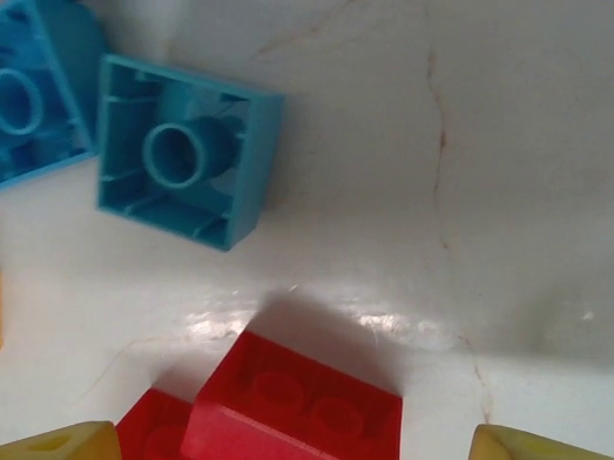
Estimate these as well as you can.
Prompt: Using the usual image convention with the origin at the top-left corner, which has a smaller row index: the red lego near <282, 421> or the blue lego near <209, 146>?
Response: the blue lego

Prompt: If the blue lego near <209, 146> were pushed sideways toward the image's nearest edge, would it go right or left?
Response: left

